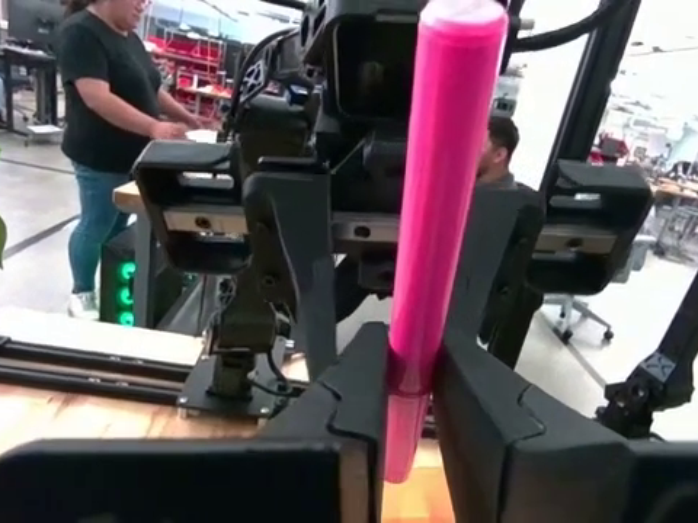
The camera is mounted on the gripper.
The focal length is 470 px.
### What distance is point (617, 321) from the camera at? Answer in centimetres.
390.1 cm

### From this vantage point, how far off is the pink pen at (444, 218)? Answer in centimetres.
7.3 cm

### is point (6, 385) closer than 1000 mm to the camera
Yes

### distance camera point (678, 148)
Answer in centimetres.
390.4 cm

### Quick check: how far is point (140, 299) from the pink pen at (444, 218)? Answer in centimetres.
194.6 cm

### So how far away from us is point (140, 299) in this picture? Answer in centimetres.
183.6 cm

